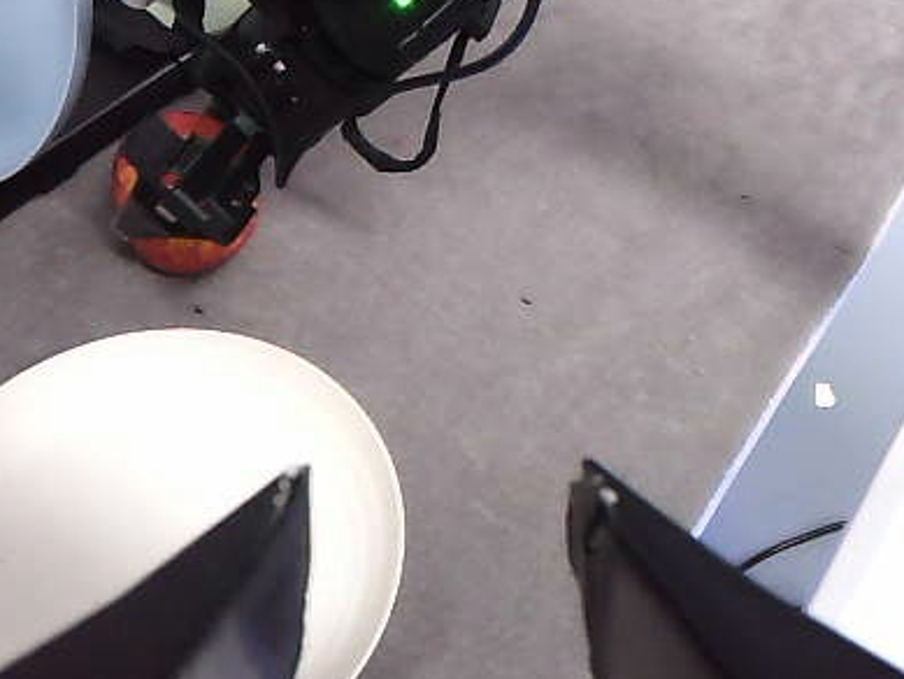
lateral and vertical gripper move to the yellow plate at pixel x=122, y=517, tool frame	14 centimeters left, 18 centimeters down.
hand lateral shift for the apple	13 centimeters left.
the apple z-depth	52 centimeters.
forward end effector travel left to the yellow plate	28 centimeters.
